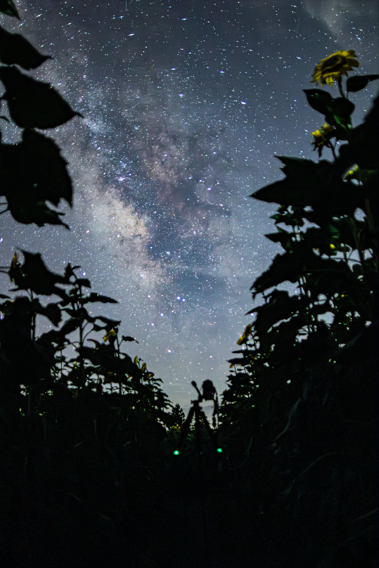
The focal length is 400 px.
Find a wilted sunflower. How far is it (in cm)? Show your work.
Position in the image: (334, 67)
Edges: (311, 82), (355, 54)
Size in the image = √((355 - 311)² + (82 - 54)²) = 52 px
Actual size ≈ 14.4 cm
Distance = focal length · actual size / size in the image = 400 · 14.4 / 52 = 110.8 cm
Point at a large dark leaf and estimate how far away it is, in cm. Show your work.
Position in the image: (313, 188)
Edges: (253, 194), (360, 194)
Size in the image = 360 - 253 = 107 px
Actual size ≈ 24.3 cm
Distance = focal length · actual size / size in the image = 400 · 24.3 / 107 = 90.8 cm
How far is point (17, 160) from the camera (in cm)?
80.7
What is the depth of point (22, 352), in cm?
90.0
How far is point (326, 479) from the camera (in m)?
0.898
